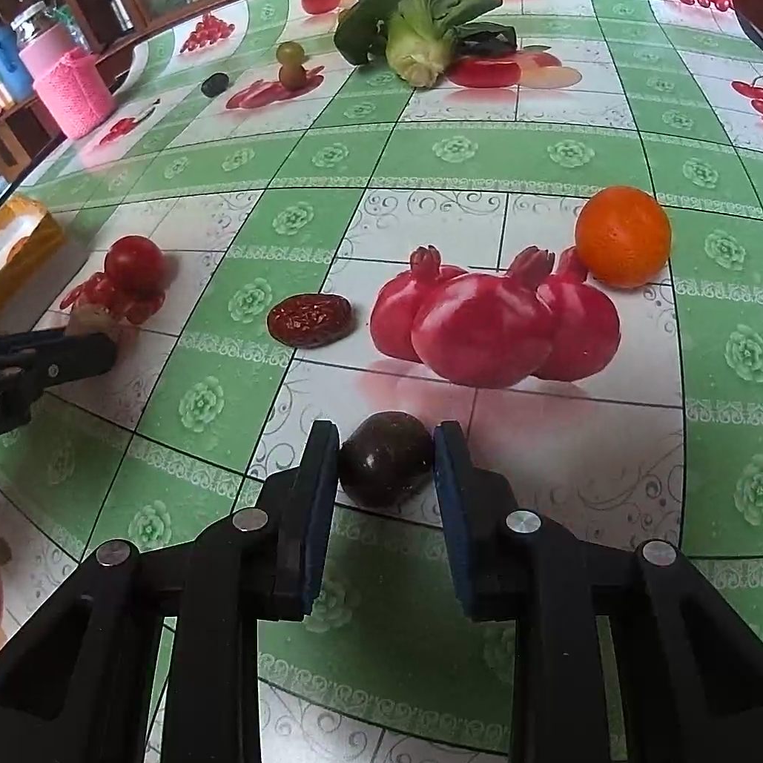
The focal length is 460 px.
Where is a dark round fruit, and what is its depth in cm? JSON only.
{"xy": [385, 462], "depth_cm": 11.2}
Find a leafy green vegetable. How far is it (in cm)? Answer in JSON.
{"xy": [414, 20], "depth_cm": 25.3}
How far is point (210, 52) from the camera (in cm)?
46.3
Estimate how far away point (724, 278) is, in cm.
13.7
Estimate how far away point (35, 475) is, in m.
0.157
